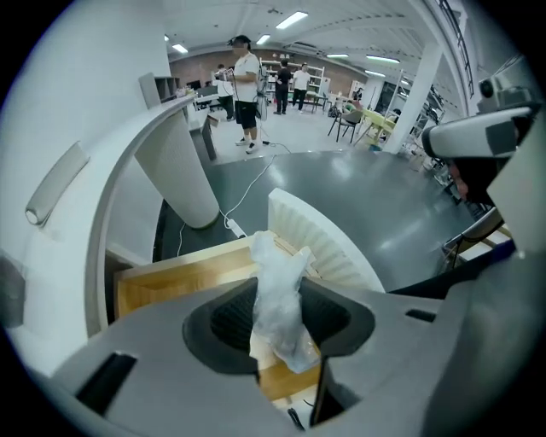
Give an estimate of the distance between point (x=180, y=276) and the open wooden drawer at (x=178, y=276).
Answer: 0.5cm
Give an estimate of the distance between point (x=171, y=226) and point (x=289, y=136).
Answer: 260.1cm
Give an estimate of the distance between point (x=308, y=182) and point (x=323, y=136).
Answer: 225.6cm
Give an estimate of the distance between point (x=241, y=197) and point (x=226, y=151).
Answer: 143.0cm
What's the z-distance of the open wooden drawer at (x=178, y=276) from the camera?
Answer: 16.8cm
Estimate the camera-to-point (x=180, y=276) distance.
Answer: 17.1cm
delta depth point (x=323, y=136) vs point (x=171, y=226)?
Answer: 174.0cm
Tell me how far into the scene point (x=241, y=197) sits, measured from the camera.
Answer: 102.1cm
